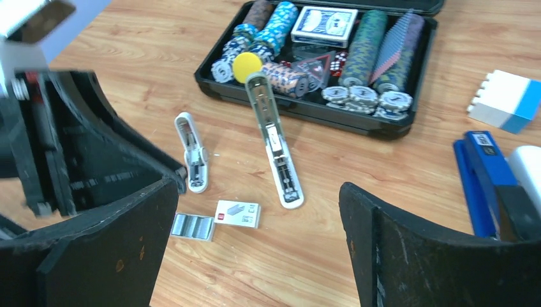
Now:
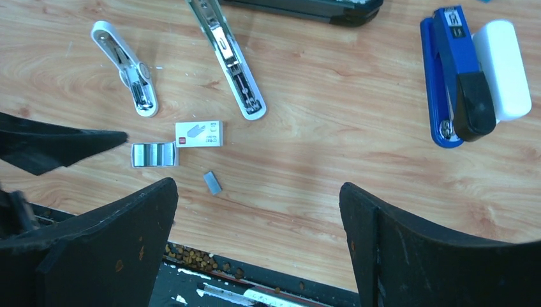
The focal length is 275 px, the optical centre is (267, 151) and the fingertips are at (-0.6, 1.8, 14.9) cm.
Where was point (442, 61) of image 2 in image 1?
[478, 177]
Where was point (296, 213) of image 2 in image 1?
out of view
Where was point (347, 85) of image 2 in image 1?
[383, 189]
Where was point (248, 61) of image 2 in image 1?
[293, 158]
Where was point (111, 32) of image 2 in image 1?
[190, 120]
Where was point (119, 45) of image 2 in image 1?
[192, 131]
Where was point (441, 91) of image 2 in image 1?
[481, 204]
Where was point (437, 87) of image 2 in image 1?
[477, 199]
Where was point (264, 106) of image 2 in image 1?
[302, 197]
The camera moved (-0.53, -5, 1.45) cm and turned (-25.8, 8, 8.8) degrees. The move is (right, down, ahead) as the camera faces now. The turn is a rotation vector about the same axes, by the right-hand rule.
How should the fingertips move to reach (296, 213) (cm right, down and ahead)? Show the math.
In image 1: out of view, so can't triangulate
Depth by eye ~ 32.7 cm
Right of the camera = (x - centre x) * depth / focal length = (296 - 267) * 32.7 / 275 = 3.4 cm
Down from the camera = (y - centre y) * depth / focal length = (213 - 151) * 32.7 / 275 = 7.4 cm
From the fingertips = (right, down, depth) - fingertips = (3.4, 7.4, 32.7) - (-0.6, 1.8, 14.9) = (4.0, 5.6, 17.8) cm
Would the fingertips close on that exact spot? no
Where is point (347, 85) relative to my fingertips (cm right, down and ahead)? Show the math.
In image 1: (383, 189)
Lens distortion: small
With the camera's turn undone = (383, 189) rotated by (25.8, -8, -8.8) degrees = (339, 48)
Shift in y = 48 - 85 = -37 px
Pixels from centre = 48 - 151 = -103 px
Depth = (focal length * move down - pixels from centre * move ahead) / shift = (275 * (-5) - (-103) * 1.45) / (-37) = (-1375 - (-149.35)) / (-37) = -1225.65 / (-37) = 33.1 cm
Right of the camera = (x - centre x) * depth / focal length = (347 - 267) * 33.1 / 275 = 9.6 cm
Down from the camera = (y - centre y) * depth / focal length = (85 - 151) * 33.1 / 275 = -7.9 cm
From the fingertips = (right, down, depth) - fingertips = (9.6, -7.9, 33.1) - (-0.6, 1.8, 14.9) = (10.2, -9.7, 18.2) cm
Would the fingertips close on that exact spot? no
